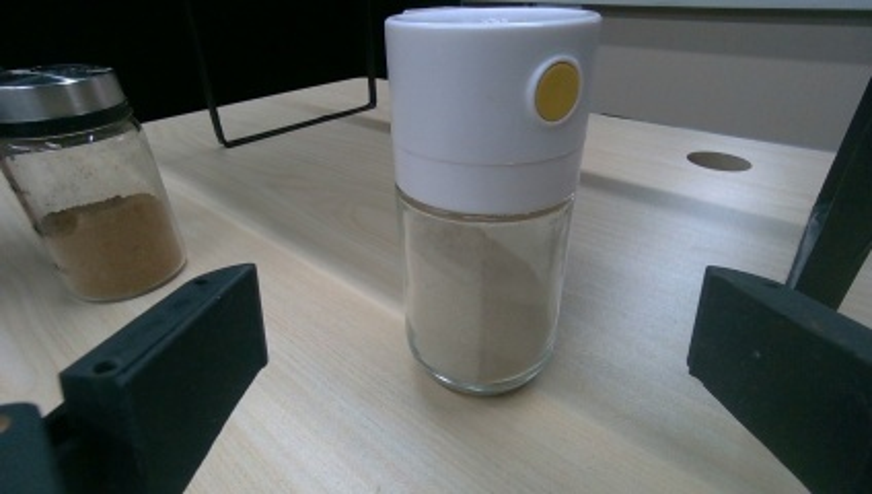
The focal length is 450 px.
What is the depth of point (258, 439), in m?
0.173
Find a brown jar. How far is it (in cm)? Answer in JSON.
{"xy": [93, 186], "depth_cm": 22.2}
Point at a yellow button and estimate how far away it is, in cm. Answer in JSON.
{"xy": [558, 91], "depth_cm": 12.5}
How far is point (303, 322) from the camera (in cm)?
23.2
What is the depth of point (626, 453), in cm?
16.7
